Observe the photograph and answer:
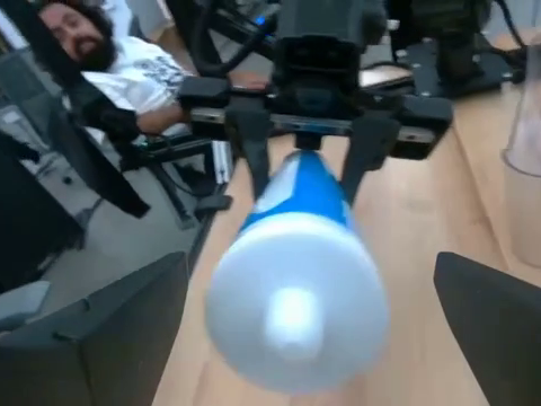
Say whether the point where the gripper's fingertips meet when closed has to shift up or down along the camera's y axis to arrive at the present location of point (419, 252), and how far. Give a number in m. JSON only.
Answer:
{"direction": "down", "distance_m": 0.029}

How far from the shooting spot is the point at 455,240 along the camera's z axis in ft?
1.149

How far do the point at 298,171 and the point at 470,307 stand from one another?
0.101 meters

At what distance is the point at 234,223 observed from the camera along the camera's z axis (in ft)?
1.627

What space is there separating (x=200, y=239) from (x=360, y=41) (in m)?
0.355

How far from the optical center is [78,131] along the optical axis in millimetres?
1264

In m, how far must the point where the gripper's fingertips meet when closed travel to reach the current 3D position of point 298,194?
0.028

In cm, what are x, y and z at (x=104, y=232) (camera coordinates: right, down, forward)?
(-103.1, 18.6, 228.3)

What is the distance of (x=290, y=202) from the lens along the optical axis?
114mm

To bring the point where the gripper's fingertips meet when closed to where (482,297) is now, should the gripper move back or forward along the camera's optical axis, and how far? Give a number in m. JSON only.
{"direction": "back", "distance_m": 0.025}

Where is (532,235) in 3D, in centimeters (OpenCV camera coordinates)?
(20.9, 2.6, 28.3)

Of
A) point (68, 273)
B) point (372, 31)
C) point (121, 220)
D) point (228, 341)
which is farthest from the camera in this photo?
point (121, 220)

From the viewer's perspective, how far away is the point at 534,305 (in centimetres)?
7.0

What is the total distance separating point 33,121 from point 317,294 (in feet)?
10.811

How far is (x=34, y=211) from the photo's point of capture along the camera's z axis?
2.114 meters

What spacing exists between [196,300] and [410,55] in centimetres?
54.3

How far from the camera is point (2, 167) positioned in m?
1.986

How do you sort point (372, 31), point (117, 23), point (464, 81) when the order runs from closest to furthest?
point (372, 31)
point (464, 81)
point (117, 23)

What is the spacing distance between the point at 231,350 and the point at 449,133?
18.57 inches

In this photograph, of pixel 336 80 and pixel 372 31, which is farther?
pixel 336 80

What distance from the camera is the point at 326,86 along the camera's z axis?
9.69 inches

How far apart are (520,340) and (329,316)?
0.041m

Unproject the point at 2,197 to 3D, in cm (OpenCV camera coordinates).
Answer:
(-142.8, -2.7, 196.4)

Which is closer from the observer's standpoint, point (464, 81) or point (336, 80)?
point (336, 80)

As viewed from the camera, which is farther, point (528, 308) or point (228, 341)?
point (228, 341)

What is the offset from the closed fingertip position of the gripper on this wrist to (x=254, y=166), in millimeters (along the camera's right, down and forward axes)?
(-23, -42, 121)

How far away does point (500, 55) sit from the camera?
52.2 cm
